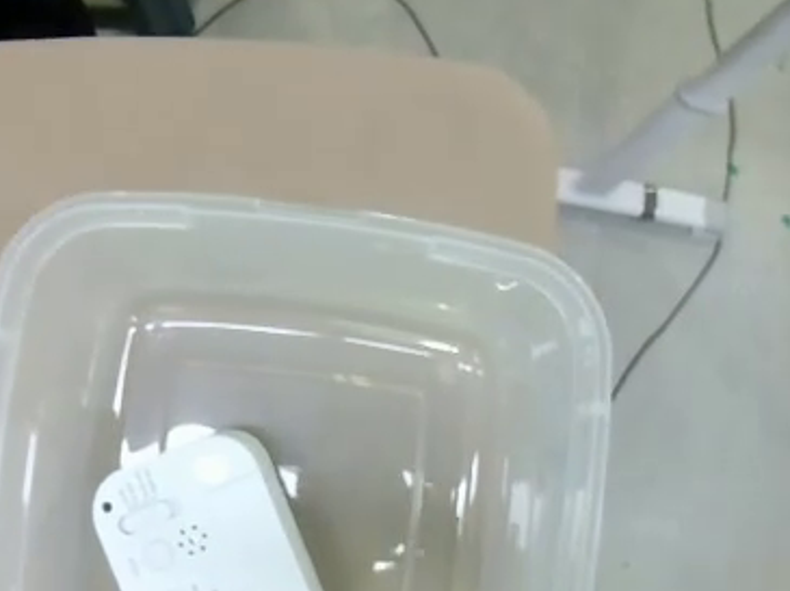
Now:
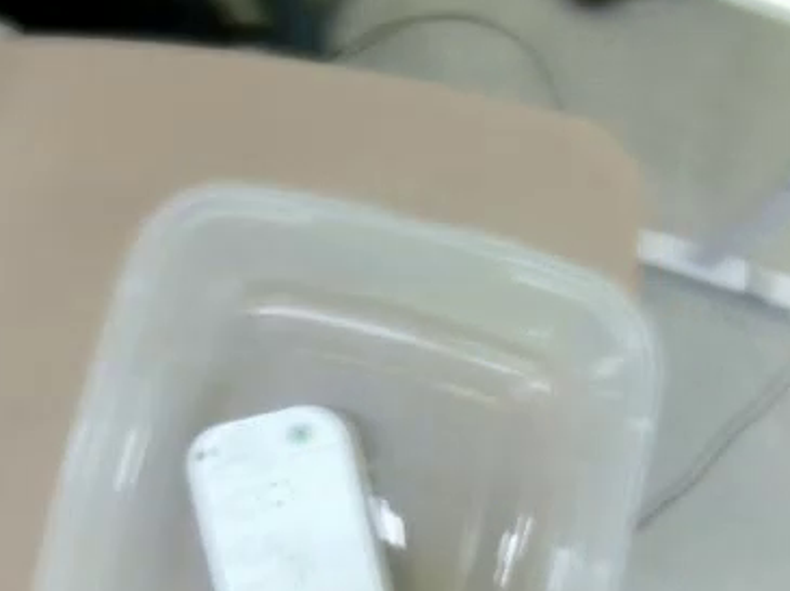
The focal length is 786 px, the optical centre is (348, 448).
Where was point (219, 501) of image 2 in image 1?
[133, 554]
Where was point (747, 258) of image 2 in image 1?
[644, 181]
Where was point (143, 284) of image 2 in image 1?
[6, 328]
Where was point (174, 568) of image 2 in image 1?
out of view
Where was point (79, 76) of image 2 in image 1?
out of view
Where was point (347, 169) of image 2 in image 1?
[222, 152]
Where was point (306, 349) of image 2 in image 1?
[203, 362]
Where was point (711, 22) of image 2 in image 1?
out of view
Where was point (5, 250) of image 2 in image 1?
out of view
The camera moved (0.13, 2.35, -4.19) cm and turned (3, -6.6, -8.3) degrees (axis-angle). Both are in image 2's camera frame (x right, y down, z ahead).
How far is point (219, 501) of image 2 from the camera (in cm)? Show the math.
Match in image 1: (133, 554)
Lens distortion: small
Without the rotation = (133, 554) rotated by (-3, 6.6, 8.3) degrees = (211, 568)
Disparity in y = 568 - 501 = 67 px
Pixels from centre = 568 - 448 = 120 px
Depth = (focal length * move down - pixels from centre * move ahead) / disparity = (786 * 2.35 - 120 * (-4.19)) / 67 = (1847.1 - (-502.8)) / 67 = 2349.9 / 67 = 35.1 cm
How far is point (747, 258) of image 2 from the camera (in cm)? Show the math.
Match in image 1: (644, 181)
Lens distortion: too large to triangulate
Estimated depth ≈ 128.0 cm
